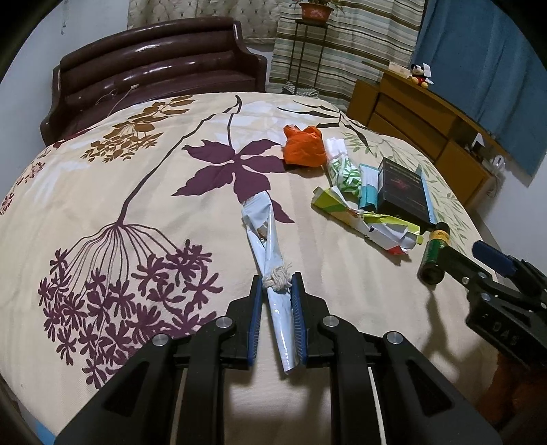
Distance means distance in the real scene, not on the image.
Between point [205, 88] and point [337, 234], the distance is 1.632 m.
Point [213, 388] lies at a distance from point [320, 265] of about 0.108 m.
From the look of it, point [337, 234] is 0.159 m from the camera.
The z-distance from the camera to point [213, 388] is 0.046 m.
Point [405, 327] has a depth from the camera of 0.116 m.
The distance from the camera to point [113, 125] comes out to 0.250 m.
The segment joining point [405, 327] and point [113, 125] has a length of 0.473 m.
